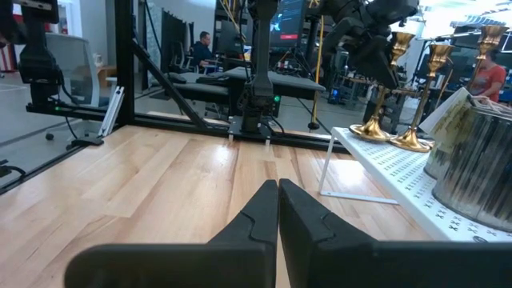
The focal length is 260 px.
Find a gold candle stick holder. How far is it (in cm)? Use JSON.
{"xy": [406, 141], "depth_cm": 42.4}
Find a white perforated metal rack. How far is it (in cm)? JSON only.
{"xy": [394, 164], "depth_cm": 33.5}
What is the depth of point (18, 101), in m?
0.741
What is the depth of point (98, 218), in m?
0.362
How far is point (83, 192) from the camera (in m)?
0.417
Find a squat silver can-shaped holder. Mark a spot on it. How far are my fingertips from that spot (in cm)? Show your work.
Where the fingertips would meet: pixel (279, 190), depth ≈ 10.9 cm
Squat silver can-shaped holder: pixel (474, 186), depth ≈ 22.2 cm
Forward = object depth - fingertip depth = 22.2 - 10.9 = 11.3 cm
Right of the fingertips ≈ 17.8 cm
Down from the fingertips ≈ 1.7 cm
Distance = √(forward² + right² + down²) = √(11.3² + 17.8² + 1.7²) = 21.2 cm
